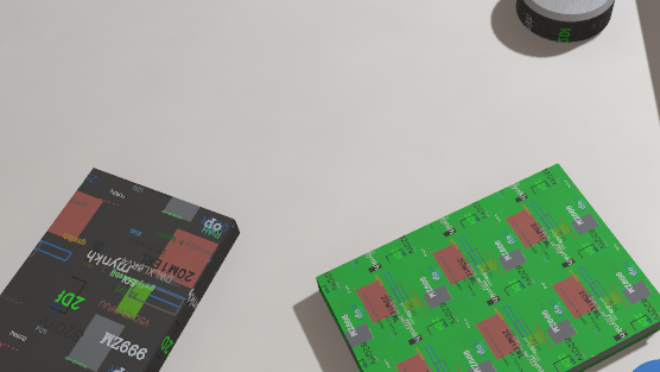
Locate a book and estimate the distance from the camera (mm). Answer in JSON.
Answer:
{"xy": [489, 308], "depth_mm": 559}

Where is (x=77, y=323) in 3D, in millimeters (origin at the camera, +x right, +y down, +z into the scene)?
(-176, 96, 588)

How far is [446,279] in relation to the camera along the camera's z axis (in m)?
0.57

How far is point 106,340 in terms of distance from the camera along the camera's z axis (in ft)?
1.90

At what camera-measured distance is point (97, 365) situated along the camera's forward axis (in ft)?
1.87

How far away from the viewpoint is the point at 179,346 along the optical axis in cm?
59.4

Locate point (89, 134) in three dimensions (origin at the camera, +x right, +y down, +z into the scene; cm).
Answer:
(-20.4, -4.4, 70.6)

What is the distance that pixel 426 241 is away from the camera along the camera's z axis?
0.59 meters

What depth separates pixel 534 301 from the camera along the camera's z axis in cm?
55.8

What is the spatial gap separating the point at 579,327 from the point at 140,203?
335 mm

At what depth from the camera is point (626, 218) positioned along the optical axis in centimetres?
61.0

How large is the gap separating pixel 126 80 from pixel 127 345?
0.860ft

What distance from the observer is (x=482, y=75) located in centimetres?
69.7
